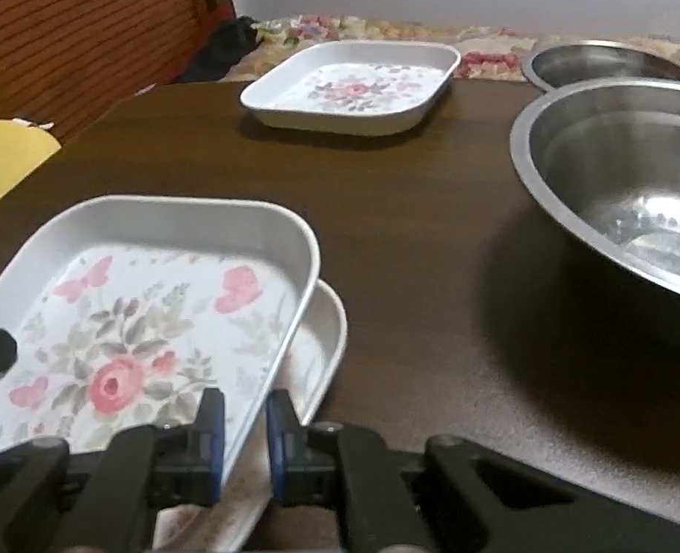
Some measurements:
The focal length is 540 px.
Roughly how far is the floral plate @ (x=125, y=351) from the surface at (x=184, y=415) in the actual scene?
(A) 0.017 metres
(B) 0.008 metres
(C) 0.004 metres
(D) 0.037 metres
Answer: (D)
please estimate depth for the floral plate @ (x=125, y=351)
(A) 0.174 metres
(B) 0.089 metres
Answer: (A)
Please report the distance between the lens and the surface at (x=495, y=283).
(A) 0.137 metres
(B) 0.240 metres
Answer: (B)
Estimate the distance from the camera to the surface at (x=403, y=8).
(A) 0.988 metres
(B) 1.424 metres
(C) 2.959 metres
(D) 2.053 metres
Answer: (D)
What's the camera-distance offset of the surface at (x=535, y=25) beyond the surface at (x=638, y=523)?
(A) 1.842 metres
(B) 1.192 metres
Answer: (A)
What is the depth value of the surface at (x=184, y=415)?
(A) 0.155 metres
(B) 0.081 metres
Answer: (A)
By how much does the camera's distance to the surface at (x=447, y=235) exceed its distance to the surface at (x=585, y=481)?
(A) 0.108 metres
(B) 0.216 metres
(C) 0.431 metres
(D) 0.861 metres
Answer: (A)
